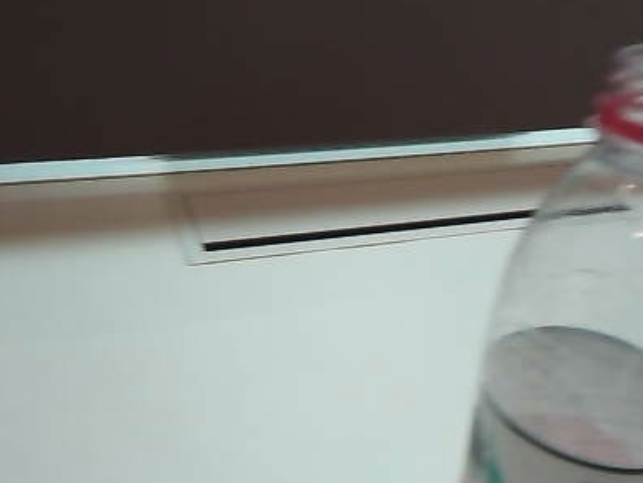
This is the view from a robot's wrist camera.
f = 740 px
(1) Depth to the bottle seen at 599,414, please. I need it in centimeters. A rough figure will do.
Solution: It's 19 cm away.
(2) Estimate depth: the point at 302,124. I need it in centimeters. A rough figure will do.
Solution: It's roughly 64 cm from the lens.
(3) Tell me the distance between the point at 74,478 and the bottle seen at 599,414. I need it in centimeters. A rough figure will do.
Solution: About 25 cm.
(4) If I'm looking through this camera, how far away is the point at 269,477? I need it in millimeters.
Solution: It's roughly 347 mm from the lens.
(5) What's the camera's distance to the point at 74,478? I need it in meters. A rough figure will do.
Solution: 0.34 m, roughly.
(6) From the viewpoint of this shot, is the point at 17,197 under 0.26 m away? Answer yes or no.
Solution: No.
